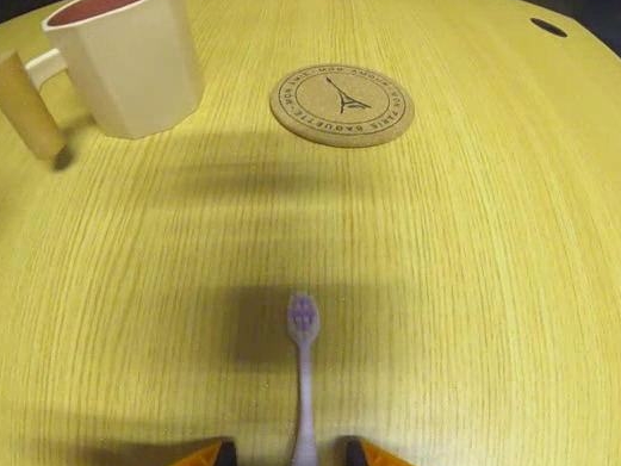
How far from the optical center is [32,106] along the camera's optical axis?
6.81 inches

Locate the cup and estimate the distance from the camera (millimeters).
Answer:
(129, 56), 176 millimeters

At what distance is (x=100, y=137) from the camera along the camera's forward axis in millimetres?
238

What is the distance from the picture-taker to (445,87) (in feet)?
0.89

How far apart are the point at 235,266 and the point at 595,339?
20.5cm

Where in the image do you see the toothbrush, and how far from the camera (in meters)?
(300, 443), 0.137 meters

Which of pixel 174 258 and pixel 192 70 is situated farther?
pixel 192 70

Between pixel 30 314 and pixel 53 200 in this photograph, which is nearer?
pixel 30 314

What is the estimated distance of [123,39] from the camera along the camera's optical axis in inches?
6.43

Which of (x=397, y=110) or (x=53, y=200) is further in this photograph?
(x=397, y=110)

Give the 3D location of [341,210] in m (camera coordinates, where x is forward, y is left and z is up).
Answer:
(0.204, -0.017, 0.014)

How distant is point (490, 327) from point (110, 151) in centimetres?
25.8

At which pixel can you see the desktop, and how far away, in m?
[528, 324], 0.171 m

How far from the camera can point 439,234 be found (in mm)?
197

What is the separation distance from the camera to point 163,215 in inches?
7.93

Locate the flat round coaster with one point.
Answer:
[341,104]

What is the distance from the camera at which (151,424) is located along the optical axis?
0.14 meters

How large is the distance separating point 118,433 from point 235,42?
1.127 feet

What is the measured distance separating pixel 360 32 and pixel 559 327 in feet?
1.04

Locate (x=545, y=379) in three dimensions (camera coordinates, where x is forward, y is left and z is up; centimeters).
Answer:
(15.5, -12.2, -7.8)

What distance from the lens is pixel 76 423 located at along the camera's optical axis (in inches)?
5.46
